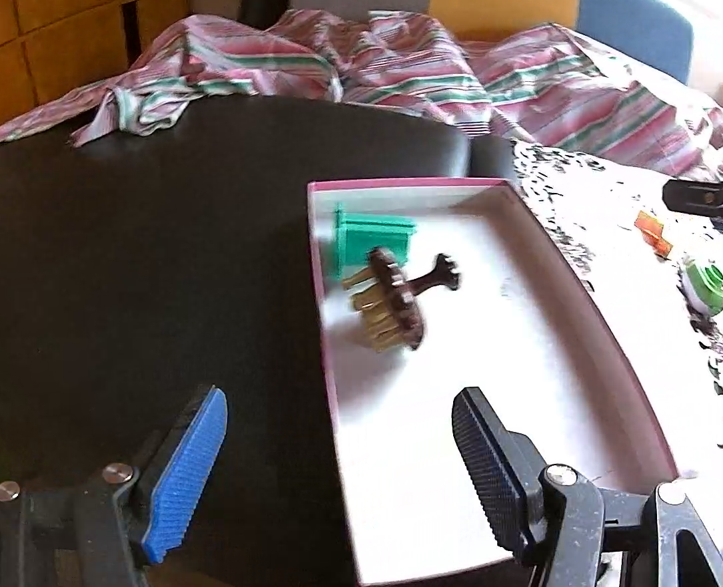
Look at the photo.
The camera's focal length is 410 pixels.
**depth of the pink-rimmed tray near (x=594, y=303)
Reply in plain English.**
It's roughly 10.2 inches from the lens.

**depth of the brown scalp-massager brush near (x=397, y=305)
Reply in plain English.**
It's roughly 8.8 inches from the lens.

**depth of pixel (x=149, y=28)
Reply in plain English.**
It's roughly 39.0 inches from the lens.

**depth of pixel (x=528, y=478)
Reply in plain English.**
It's roughly 3.0 inches from the lens.

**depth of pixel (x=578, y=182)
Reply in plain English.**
It's roughly 18.0 inches from the lens.

